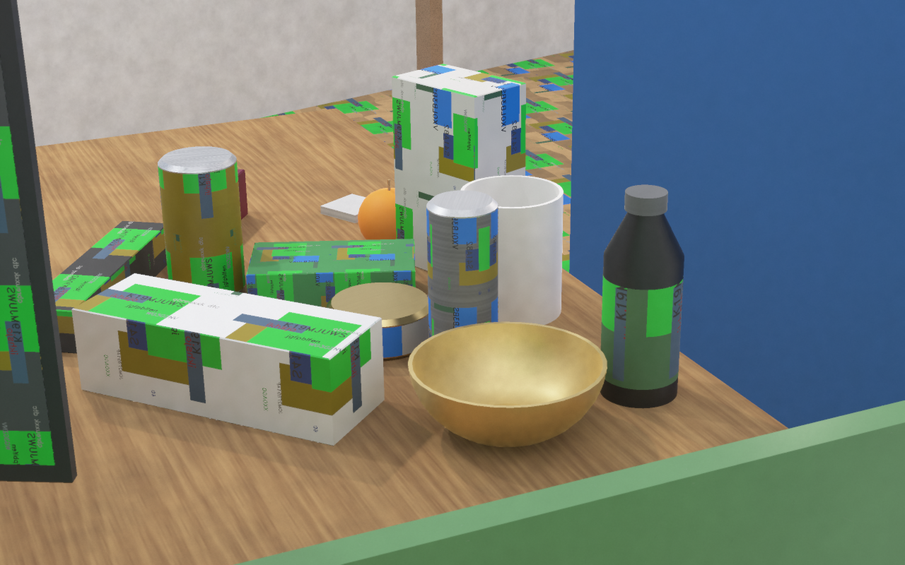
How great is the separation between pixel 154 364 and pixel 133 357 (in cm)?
1.8

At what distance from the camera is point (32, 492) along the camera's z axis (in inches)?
37.20

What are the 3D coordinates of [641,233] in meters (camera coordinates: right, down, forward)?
(0.132, -0.034, 1.006)

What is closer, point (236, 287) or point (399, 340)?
point (399, 340)

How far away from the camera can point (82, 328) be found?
106.0 centimetres

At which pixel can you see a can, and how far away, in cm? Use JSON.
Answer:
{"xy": [462, 260], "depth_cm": 105.7}

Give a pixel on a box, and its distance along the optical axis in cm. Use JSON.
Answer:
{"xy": [232, 357], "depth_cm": 100.8}

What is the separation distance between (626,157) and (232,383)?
3.100 feet

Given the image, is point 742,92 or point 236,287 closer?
point 236,287

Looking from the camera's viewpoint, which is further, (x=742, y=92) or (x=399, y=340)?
(x=742, y=92)

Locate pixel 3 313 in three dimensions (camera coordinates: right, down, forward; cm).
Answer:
(-24.0, 1.7, 77.2)

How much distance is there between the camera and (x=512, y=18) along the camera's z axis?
531.7cm

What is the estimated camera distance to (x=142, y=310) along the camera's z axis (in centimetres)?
105.2

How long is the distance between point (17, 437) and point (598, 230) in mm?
1242

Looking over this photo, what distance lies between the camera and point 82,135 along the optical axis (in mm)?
4339

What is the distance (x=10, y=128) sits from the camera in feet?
2.403

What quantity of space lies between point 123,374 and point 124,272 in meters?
0.185

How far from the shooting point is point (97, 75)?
4.314 m

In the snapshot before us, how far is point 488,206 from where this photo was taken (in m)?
1.055
